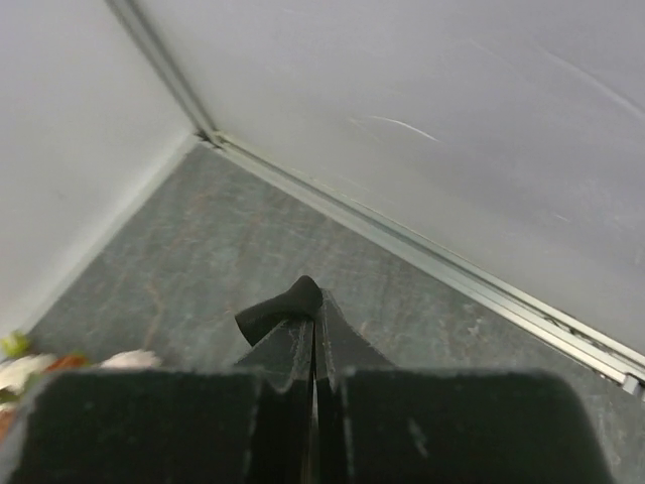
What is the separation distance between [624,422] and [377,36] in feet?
1.330

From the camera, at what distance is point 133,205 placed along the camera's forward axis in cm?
58.4

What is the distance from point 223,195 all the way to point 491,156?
370 mm

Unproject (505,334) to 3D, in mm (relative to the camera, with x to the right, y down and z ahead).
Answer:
(195, 96, 413)

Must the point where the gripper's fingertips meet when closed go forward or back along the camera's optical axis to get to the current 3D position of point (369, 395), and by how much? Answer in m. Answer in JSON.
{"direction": "back", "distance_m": 0.116}

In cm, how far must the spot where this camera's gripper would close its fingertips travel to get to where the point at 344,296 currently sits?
31.7

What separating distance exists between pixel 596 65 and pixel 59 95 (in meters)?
0.519

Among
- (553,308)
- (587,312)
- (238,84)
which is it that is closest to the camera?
(587,312)

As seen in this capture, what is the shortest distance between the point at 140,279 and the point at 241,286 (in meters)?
0.146

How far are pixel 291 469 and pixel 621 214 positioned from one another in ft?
0.993

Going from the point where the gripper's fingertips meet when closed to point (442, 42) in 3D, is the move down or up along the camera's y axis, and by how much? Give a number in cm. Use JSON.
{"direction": "up", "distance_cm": 14.7}

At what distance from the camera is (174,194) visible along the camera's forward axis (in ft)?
1.885

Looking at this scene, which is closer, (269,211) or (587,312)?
(587,312)

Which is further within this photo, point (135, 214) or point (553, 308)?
point (135, 214)

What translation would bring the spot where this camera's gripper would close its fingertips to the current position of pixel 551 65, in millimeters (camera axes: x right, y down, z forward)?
(130, -119, 67)

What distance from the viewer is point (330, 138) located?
0.432m

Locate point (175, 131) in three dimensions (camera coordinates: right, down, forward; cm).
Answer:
(-22.5, -17.3, 60.9)

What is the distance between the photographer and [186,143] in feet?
2.033

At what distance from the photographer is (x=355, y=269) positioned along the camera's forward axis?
1.553 ft

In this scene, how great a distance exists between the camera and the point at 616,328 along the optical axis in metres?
0.387

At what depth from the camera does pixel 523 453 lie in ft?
0.097

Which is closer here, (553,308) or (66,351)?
(553,308)

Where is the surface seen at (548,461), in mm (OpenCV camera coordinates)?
(17, 16, 29)

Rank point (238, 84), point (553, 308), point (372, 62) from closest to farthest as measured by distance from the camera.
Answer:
1. point (372, 62)
2. point (553, 308)
3. point (238, 84)

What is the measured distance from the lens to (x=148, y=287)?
1.700 feet

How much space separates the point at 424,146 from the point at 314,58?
4.77 inches

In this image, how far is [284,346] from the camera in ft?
0.298
